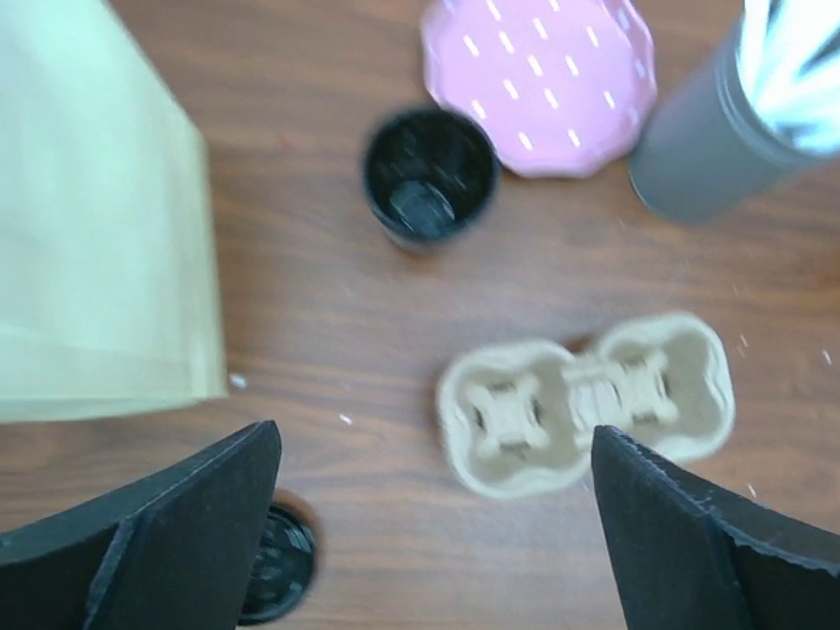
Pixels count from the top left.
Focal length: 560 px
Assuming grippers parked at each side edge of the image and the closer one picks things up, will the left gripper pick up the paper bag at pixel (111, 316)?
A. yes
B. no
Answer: A
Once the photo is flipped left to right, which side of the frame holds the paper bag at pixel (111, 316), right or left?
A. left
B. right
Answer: B
